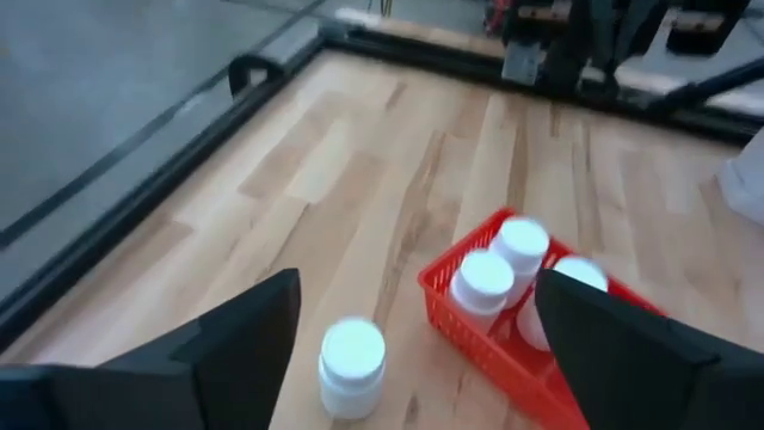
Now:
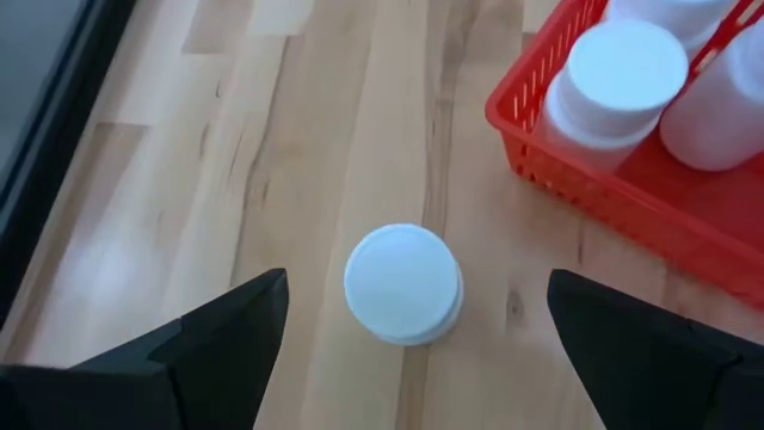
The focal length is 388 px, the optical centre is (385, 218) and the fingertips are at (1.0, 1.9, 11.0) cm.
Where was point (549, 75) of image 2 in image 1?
[454, 271]
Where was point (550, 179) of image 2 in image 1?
[448, 327]
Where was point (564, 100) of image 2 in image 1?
[458, 284]
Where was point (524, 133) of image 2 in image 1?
[437, 295]
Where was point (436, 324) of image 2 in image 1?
[368, 374]
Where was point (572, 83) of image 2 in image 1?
[462, 274]
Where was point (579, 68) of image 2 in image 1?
[466, 268]
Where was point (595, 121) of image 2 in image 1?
[471, 296]
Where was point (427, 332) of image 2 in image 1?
[362, 379]
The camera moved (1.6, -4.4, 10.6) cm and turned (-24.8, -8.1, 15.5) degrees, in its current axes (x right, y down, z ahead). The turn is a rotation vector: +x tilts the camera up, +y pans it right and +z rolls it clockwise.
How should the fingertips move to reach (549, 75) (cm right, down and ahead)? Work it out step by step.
Match in image 1: (454, 271)
Lens distortion: too large to triangulate
Estimated depth ≈ 17.1 cm
Right of the camera = (x - centre x) × depth / focal length = (549 - 385) × 17.1 / 388 = 7.2 cm
Down from the camera = (y - centre y) × depth / focal length = (75 - 218) × 17.1 / 388 = -6.3 cm
Offset = (right, down, depth) - fingertips = (7.2, -6.3, 17.1) - (1.0, 1.9, 11.0) = (6.2, -8.2, 6.1) cm
Between the fingers? no
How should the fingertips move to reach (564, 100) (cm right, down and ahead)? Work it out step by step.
Match in image 1: (458, 284)
Lens distortion: small
Corrected for the turn = (458, 284) rotated by (24.8, 8.1, -15.5) degrees = (513, 82)
Parallax in x = 513 - 564 = -51 px
Pixels from centre = 513 - 385 = 128 px
Depth = (focal length × move right - pixels from centre × move ahead) / parallax = (388 × 1.6 - 128 × 10.6) / (-51) = (620.8 - 1356.8) / (-51) = -736 / (-51) = 14.4 cm
Right of the camera = (x - centre x) × depth / focal length = (564 - 385) × 14.4 / 388 = 6.6 cm
Down from the camera = (y - centre y) × depth / focal length = (100 - 218) × 14.4 / 388 = -4.4 cm
Offset = (right, down, depth) - fingertips = (6.6, -4.4, 14.4) - (1.0, 1.9, 11.0) = (5.6, -6.3, 3.4) cm
Between the fingers? no
